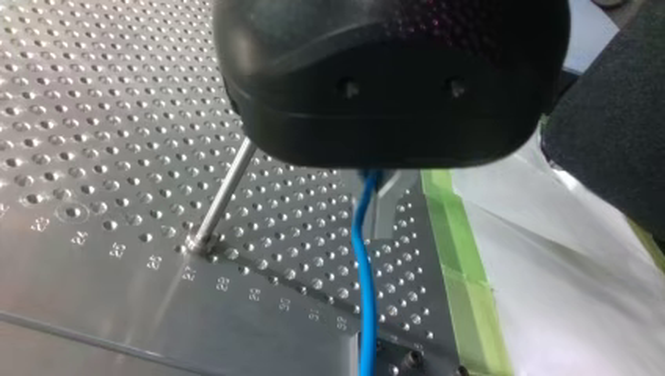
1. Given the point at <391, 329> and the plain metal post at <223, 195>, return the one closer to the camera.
the plain metal post at <223, 195>
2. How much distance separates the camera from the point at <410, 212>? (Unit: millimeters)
438 millimeters
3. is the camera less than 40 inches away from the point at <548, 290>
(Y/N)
Y
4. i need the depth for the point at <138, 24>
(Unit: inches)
16.9 inches
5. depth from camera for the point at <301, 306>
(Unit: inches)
11.7 inches
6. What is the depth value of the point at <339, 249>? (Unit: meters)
0.357 meters
